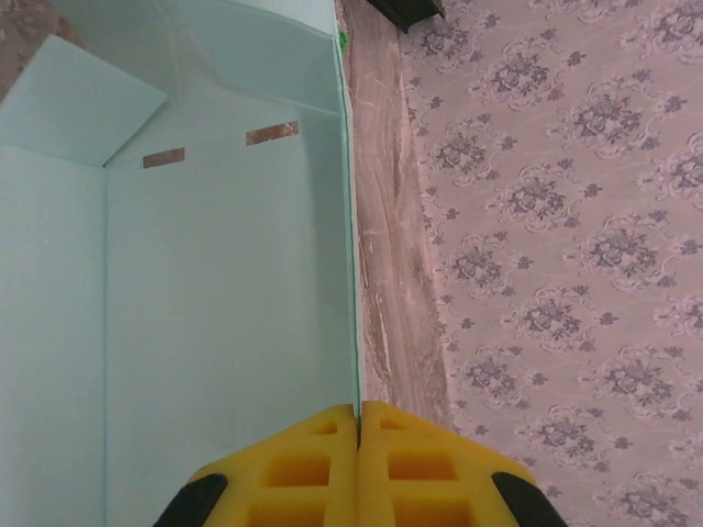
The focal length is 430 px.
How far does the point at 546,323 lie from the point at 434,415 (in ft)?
0.452

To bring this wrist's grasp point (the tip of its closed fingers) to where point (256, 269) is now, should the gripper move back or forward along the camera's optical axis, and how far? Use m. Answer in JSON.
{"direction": "forward", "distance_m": 0.059}

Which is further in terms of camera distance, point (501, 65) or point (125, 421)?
point (501, 65)

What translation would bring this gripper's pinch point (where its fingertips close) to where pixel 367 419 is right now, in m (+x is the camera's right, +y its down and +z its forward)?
(0.002, -0.005, -0.011)

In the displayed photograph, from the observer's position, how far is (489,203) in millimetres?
423

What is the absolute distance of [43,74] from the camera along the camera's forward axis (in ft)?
0.431

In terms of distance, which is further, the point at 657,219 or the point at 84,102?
the point at 657,219

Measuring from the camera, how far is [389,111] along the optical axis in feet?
1.247

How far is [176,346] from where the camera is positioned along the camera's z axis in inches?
6.28

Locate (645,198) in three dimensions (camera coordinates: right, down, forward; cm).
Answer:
(24.3, -5.5, 35.3)

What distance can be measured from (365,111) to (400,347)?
0.635 ft

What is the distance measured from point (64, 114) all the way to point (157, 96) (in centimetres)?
3.1

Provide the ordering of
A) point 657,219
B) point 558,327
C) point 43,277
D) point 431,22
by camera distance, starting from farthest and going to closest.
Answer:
point 431,22 > point 558,327 > point 657,219 > point 43,277

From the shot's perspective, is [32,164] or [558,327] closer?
[32,164]

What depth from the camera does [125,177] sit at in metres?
0.169

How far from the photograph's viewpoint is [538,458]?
16.69 inches

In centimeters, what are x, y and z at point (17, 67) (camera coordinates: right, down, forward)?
(-11.3, -6.6, 14.4)

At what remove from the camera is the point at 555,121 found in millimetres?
383

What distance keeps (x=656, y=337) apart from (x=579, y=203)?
0.130m

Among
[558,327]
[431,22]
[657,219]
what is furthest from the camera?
[431,22]

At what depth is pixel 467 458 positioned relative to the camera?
0.221 feet

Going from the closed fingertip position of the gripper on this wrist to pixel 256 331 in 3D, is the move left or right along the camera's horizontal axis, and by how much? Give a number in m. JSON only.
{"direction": "left", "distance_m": 0.035}

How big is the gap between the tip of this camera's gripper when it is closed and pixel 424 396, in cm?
30.6

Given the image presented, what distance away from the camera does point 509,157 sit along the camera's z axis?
40.8 centimetres

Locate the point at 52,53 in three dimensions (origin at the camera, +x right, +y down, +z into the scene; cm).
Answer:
(-9.0, -6.3, 12.7)

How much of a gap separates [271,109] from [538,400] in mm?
390

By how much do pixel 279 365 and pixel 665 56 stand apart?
0.387 metres
